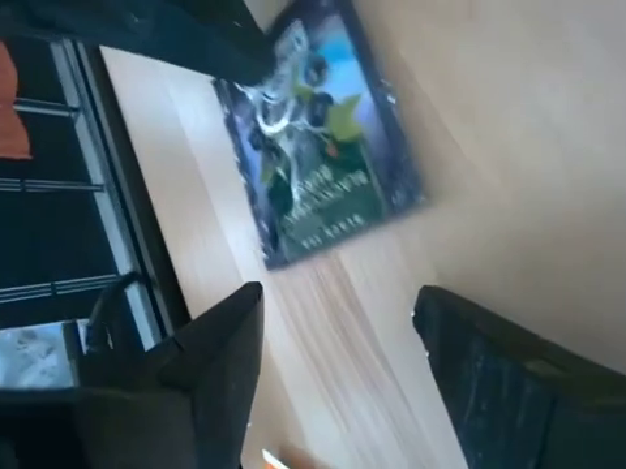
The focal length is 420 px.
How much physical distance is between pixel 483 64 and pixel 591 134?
26mm

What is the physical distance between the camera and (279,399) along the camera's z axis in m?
0.143

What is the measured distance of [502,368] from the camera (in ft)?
0.227

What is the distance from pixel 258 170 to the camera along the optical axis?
143 mm

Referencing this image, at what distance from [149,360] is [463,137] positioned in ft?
0.253

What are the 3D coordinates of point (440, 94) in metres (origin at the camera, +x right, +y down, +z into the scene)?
(0.029, -0.032, 0.097)

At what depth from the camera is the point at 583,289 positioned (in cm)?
8.1

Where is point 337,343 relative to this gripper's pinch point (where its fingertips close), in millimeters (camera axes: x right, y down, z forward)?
(-4, 13, 15)

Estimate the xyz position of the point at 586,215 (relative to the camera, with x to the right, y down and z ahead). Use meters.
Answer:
(0.052, -0.004, 0.080)

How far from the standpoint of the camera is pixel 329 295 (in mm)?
125

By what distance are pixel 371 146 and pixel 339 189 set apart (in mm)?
15

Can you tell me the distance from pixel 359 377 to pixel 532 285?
5.4 centimetres

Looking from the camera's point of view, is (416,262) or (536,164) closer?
(536,164)

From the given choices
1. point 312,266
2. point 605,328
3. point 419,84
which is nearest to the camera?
point 605,328

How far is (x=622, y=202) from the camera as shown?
0.076 meters

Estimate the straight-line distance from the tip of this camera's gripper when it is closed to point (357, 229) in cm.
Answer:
2.1

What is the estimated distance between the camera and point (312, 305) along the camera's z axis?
0.129 m

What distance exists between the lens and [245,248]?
5.94 inches

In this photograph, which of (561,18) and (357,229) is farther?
(357,229)

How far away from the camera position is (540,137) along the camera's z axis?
0.084 m

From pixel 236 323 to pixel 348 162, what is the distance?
58 millimetres

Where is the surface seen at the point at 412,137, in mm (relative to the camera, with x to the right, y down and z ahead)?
(24, -23, 103)

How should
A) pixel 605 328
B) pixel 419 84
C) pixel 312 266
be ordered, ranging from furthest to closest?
pixel 312 266
pixel 419 84
pixel 605 328

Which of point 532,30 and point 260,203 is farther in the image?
point 260,203

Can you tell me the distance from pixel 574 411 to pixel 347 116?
0.086 meters

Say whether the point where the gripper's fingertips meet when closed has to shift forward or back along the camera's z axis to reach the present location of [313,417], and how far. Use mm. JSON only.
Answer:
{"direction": "forward", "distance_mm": 24}

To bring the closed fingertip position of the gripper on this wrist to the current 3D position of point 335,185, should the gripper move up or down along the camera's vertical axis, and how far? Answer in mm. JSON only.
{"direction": "up", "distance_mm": 33}
